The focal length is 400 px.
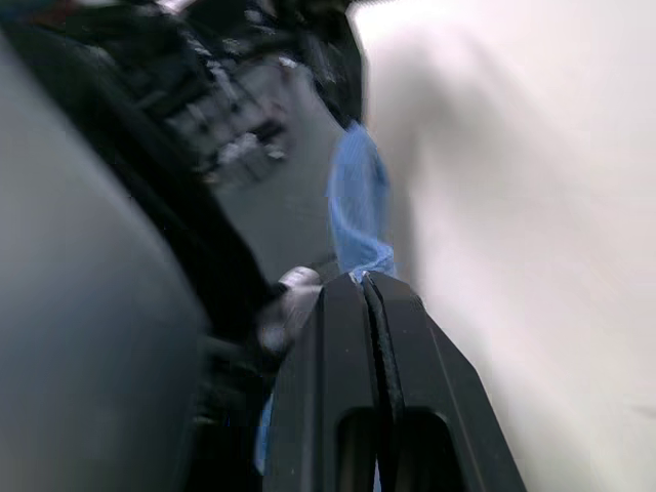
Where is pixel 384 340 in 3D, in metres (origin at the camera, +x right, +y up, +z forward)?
(0.010, -0.016, 0.066)

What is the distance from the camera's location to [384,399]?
0.198 feet

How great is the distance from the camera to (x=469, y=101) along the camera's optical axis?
256mm

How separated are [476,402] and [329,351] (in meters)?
0.02

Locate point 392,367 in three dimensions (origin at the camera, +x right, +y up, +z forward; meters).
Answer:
(0.010, -0.019, 0.062)

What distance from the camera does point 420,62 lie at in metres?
0.31

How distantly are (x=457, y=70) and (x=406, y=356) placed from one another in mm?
271

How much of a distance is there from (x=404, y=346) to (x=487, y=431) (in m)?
0.02

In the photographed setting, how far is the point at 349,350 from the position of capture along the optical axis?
0.06 metres

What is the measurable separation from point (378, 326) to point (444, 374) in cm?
1.4

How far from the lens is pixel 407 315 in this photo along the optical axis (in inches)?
2.78

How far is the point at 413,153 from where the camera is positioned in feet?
0.83

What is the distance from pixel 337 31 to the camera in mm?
225

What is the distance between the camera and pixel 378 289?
0.08 m

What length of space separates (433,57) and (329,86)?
0.12 m

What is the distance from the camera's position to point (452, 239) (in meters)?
0.20

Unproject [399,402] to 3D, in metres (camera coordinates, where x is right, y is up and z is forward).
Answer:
(0.010, -0.023, 0.058)

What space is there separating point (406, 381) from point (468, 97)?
9.57 inches
